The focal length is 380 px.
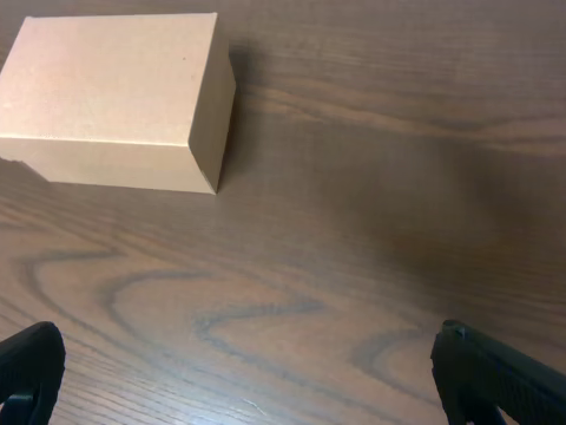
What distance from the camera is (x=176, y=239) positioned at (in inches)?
14.24

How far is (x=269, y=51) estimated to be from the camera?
1.418ft

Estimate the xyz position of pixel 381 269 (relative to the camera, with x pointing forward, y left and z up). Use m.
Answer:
(0.340, -0.084, -0.049)

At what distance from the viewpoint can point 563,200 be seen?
0.352m

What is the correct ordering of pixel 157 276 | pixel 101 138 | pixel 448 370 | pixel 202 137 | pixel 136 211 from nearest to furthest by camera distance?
pixel 448 370 → pixel 101 138 → pixel 202 137 → pixel 157 276 → pixel 136 211

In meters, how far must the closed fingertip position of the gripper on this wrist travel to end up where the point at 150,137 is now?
0.227

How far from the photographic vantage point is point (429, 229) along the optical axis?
0.350m

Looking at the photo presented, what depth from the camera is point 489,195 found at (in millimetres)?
357

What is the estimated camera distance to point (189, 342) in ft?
1.077

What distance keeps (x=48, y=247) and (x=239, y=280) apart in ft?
0.664

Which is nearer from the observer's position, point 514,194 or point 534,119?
point 514,194

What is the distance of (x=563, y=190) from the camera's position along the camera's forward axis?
35.4 centimetres

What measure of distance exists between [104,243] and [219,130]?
16.0 cm

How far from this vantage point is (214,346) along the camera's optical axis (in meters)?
0.326

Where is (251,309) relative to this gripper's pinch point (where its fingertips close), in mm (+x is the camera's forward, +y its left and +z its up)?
(240, 18, -51)

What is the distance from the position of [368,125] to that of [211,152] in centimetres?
16.0

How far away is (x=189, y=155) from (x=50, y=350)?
0.222m

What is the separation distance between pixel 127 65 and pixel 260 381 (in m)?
0.285

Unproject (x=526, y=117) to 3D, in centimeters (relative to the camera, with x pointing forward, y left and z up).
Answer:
(38.1, -22.7, 8.9)

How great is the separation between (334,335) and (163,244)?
0.581 ft

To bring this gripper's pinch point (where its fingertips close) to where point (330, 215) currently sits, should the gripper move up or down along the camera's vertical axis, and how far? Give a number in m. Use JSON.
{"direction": "up", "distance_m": 0.032}

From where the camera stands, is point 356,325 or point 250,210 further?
point 250,210

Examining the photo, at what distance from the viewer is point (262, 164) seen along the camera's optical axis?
38.3cm

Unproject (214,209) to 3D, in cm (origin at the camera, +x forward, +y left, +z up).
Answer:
(36.9, 6.8, 0.3)

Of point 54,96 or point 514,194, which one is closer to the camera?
point 54,96

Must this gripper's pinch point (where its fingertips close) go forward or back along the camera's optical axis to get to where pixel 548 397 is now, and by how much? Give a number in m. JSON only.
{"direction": "back", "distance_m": 0.026}

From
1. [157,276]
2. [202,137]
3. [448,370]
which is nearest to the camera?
[448,370]
